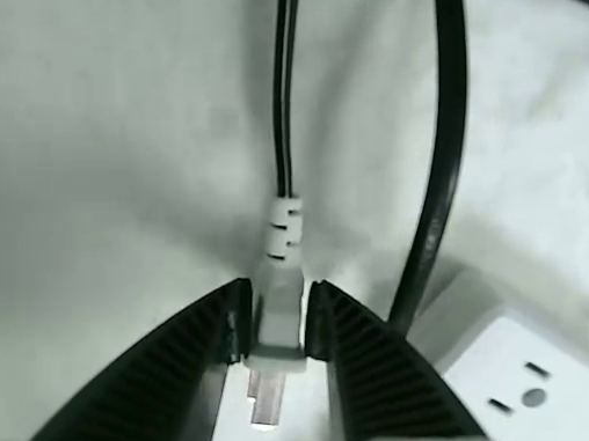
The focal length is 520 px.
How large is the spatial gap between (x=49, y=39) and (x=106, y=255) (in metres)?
0.048

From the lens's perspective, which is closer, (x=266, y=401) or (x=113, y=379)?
(x=113, y=379)

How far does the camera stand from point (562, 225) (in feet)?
0.407

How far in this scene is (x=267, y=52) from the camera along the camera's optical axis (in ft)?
0.356

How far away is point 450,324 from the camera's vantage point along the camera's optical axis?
12.7 centimetres

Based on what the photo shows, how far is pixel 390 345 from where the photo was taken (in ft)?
0.339

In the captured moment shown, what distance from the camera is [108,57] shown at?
4.25 inches

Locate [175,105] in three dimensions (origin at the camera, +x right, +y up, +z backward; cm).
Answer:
(-2.5, 2.4, -11.2)

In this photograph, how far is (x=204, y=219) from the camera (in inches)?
4.77

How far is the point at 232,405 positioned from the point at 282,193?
0.208ft

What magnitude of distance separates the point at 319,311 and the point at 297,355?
1.2cm

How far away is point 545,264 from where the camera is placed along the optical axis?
0.127m

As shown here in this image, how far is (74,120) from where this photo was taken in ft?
0.368

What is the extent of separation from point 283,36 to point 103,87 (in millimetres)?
39

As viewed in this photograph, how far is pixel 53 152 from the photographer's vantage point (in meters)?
0.115

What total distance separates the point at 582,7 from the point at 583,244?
53 mm

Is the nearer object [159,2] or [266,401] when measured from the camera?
[159,2]

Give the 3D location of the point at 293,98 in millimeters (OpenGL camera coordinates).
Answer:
(0, 26, -112)

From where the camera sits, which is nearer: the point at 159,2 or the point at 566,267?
the point at 159,2

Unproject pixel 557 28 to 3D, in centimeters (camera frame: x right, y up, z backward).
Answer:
(5.3, 3.9, -10.8)
